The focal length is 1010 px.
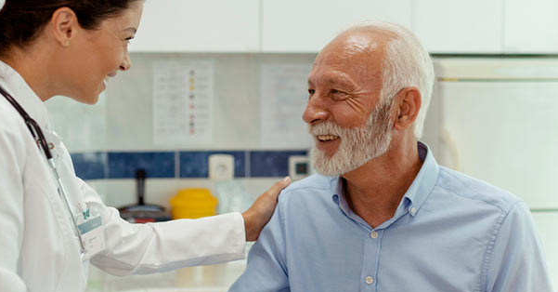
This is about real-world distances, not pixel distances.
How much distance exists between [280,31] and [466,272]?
5.84 ft

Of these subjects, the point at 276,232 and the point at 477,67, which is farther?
the point at 477,67

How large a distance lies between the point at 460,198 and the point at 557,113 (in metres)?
1.71

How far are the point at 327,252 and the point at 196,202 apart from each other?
1.80 metres

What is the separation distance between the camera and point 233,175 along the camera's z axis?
3.81 meters

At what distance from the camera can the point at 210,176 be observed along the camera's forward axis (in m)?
3.79

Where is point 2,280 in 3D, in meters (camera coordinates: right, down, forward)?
(-0.39, 0.19, 1.39)

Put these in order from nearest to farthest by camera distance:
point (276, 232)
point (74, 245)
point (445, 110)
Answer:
point (74, 245) < point (276, 232) < point (445, 110)

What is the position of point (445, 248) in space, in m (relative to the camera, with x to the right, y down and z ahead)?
(0.29, 0.18, 1.78)

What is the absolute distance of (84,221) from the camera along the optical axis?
165 centimetres

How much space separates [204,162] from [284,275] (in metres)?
1.86

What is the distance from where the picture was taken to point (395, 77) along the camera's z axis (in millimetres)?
1802

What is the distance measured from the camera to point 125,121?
3715 millimetres

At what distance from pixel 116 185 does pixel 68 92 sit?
205 cm

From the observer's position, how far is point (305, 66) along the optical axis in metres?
3.83

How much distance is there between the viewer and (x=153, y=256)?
201 cm

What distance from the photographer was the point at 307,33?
342cm

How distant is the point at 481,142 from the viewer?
3355mm

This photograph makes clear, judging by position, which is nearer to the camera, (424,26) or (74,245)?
(74,245)

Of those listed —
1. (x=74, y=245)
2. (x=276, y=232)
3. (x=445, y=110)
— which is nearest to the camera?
(x=74, y=245)

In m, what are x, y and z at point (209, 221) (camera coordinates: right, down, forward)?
(-0.14, 0.15, 2.04)

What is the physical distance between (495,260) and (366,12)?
6.03 ft

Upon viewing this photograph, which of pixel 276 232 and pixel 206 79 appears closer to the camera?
pixel 276 232
